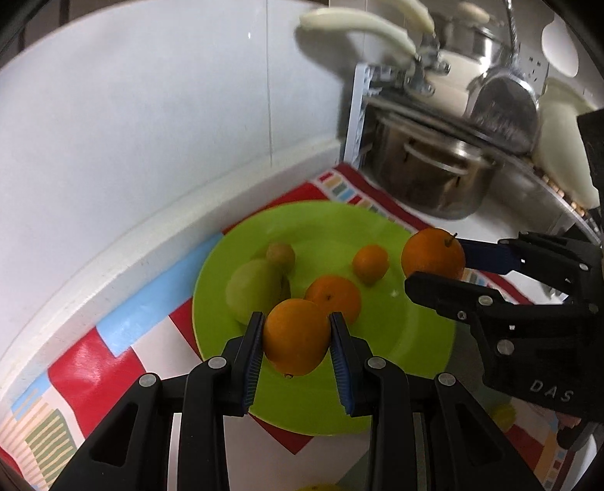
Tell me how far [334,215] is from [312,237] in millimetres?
35

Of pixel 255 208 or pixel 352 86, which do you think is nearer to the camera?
pixel 255 208

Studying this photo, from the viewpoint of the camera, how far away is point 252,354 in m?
0.081

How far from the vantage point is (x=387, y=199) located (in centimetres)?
29.8

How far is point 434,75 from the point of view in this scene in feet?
0.637

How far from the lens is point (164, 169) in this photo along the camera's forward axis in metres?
0.166

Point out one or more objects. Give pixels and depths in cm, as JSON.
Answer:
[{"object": "pear", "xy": [253, 289], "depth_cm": 14.9}, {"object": "green plate", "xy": [407, 336], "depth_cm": 16.8}, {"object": "small green fruit", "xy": [281, 255], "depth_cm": 20.0}]

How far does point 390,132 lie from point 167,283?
29.5 centimetres

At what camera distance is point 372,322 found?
0.589 ft

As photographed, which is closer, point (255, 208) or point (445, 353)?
point (445, 353)

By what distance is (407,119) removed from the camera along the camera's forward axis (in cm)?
23.1

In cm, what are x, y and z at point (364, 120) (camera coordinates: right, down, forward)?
(8.7, -17.3, 28.9)

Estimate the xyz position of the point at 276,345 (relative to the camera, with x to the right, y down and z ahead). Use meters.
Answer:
(-0.011, 0.041, 0.091)

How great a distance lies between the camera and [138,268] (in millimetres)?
170

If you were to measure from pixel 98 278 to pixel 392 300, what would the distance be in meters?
0.258

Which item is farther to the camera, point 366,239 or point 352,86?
point 352,86

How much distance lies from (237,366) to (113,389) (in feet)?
0.529

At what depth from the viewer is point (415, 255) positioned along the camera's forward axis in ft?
0.390
